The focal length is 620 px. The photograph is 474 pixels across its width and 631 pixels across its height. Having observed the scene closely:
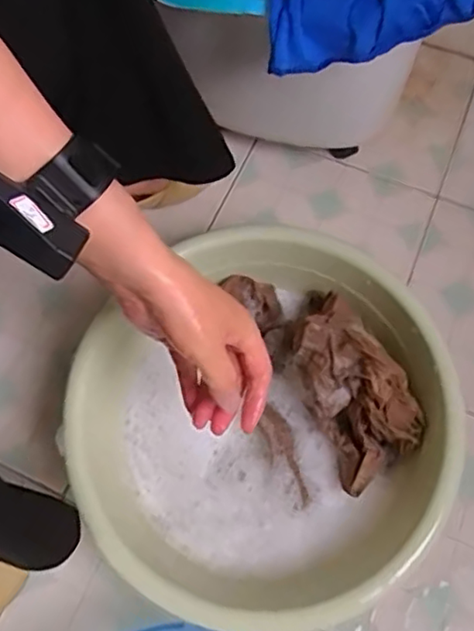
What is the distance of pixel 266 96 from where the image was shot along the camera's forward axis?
750 millimetres

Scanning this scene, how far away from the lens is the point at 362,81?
733mm

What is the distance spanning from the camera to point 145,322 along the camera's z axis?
425 millimetres

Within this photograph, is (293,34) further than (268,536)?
No

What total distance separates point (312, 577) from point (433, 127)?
0.573 metres

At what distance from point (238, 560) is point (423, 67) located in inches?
27.13

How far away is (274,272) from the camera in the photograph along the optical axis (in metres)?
0.669

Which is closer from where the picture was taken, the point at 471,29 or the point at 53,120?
the point at 53,120

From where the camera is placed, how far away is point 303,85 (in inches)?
29.28

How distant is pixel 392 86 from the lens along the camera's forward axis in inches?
28.97

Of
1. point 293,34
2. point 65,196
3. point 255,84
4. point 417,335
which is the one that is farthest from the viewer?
point 255,84

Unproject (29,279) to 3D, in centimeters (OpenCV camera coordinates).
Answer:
(-25.8, -4.6, 77.6)

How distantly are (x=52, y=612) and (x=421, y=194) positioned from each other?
61.1cm

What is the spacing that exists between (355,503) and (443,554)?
4.56 inches

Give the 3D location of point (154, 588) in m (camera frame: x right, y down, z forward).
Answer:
(-0.064, 0.210, 0.520)

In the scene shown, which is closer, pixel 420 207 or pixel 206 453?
pixel 206 453

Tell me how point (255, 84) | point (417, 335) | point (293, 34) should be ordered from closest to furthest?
point (293, 34) → point (417, 335) → point (255, 84)

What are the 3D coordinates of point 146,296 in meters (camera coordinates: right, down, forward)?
(-0.059, -0.013, 0.404)

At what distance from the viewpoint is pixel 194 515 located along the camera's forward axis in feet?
2.042

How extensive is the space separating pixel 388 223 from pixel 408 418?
0.288 m

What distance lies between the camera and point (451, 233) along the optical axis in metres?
0.766

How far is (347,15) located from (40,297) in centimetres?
49.3

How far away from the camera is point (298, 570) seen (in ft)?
1.938
